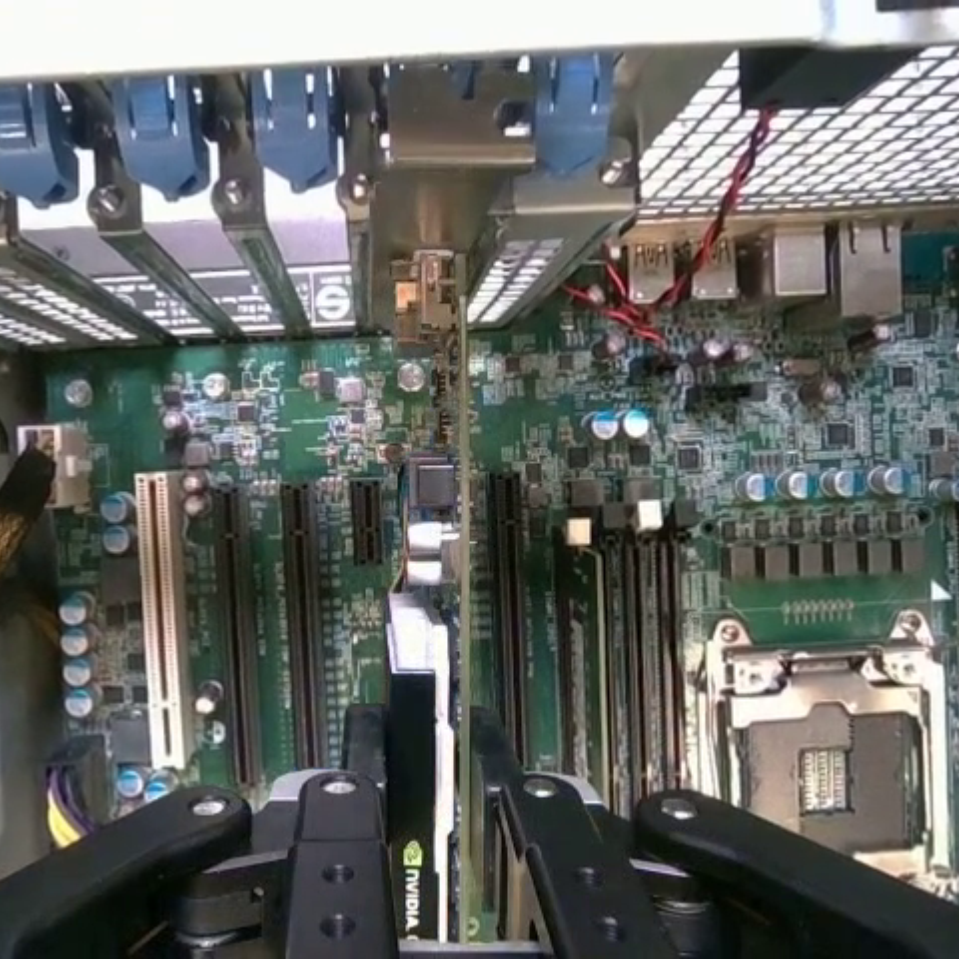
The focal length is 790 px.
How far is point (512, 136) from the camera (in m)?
0.12
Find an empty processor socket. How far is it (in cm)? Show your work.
Position in the image: (828, 760)
Edge pixels: (714, 741), (945, 755)
Size in pixels = sqrt((945 - 714)^2 + (755 - 741)^2) = 231 px
True size: about 7.2 cm
Depth = focal length * true size / size in pixels = 790 * 7.2 / 231 = 24.6 cm
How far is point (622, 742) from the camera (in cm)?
23.9
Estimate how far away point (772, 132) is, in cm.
14.9
